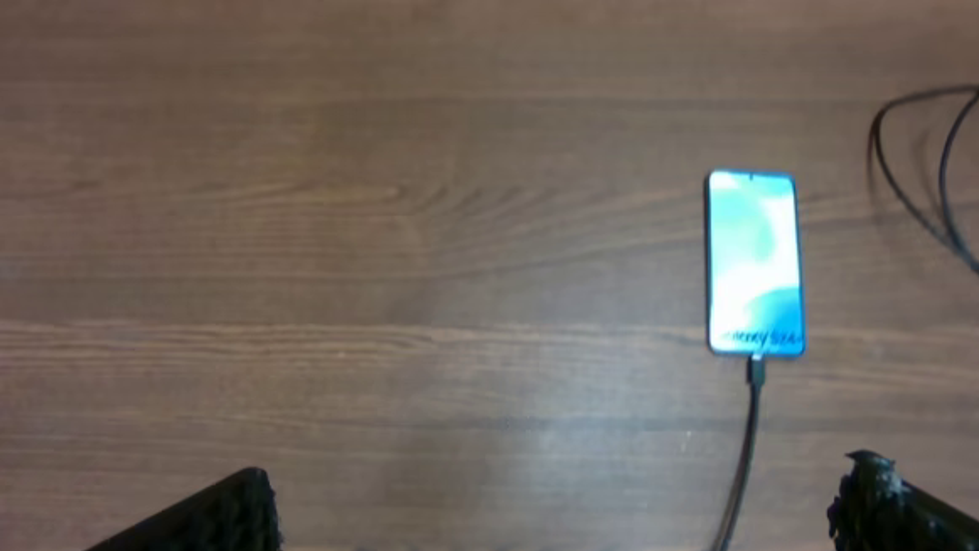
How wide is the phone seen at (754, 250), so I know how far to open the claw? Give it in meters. The span of the phone seen at (754, 250) from edge to edge is 0.075 m.
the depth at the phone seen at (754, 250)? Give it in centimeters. Measured from the camera, the phone seen at (754, 250) is 44.9 cm away.
